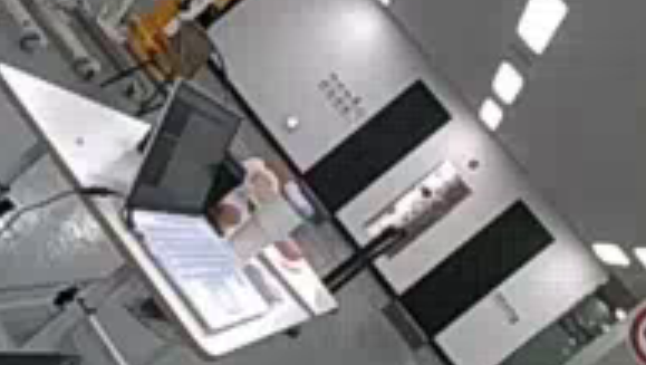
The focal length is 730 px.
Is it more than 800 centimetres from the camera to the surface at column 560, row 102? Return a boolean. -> false
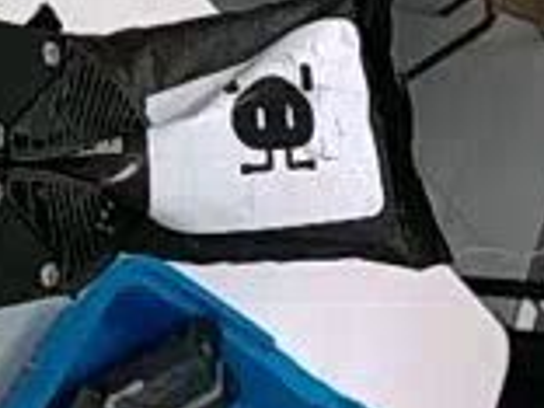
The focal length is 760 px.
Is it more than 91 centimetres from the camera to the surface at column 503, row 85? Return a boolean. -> true
